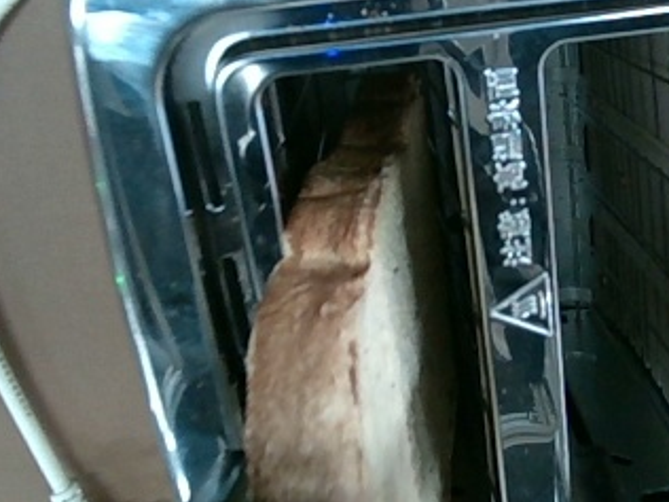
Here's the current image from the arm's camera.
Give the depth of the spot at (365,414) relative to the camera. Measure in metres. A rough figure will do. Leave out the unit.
0.13

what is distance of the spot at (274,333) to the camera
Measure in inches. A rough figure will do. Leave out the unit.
5

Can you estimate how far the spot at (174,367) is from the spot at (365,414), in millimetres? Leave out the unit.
52

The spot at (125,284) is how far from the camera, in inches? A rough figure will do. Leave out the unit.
6

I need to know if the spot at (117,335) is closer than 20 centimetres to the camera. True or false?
false

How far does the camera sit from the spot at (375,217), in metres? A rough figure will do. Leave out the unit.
0.16

